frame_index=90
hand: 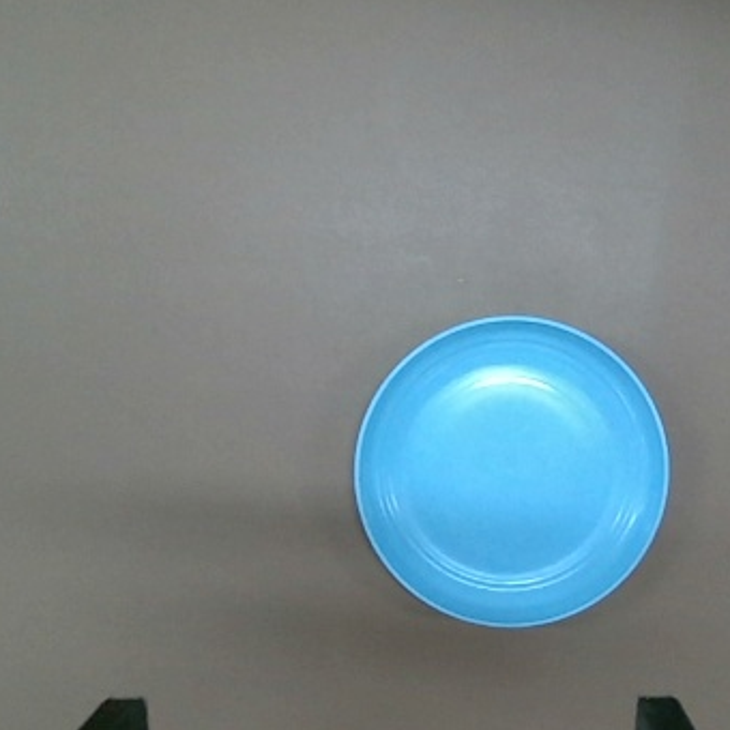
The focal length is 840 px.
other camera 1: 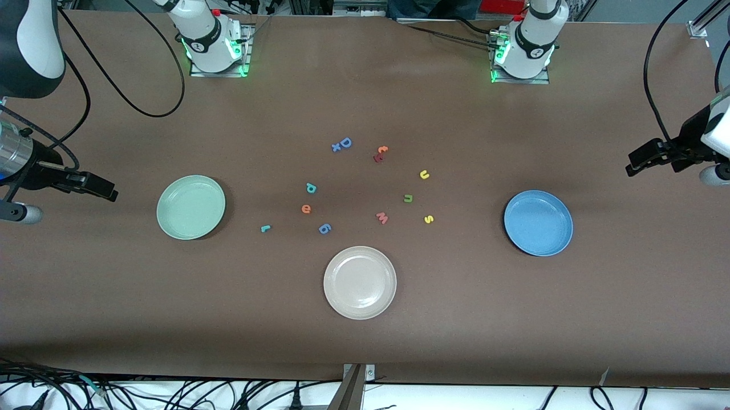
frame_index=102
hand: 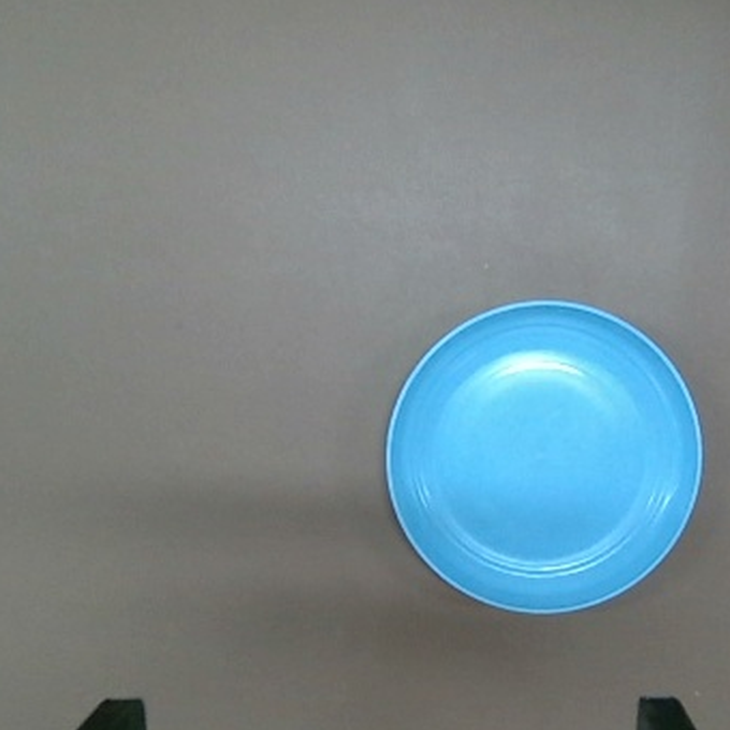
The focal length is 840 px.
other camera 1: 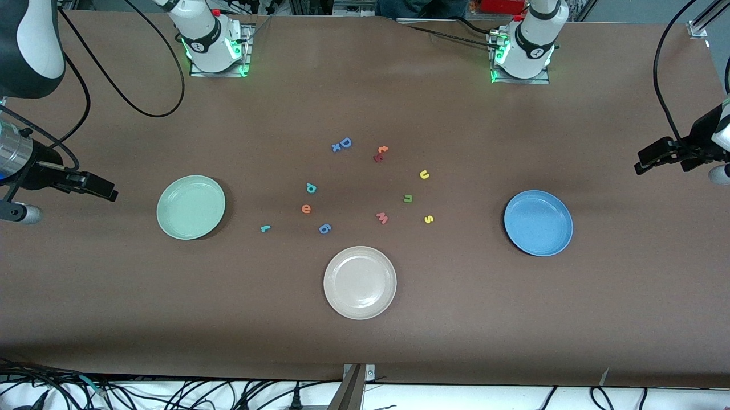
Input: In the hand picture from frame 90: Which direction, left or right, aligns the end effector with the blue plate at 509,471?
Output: Right
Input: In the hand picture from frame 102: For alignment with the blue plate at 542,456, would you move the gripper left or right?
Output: Right
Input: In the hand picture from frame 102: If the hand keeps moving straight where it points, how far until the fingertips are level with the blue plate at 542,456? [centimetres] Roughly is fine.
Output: 38 centimeters
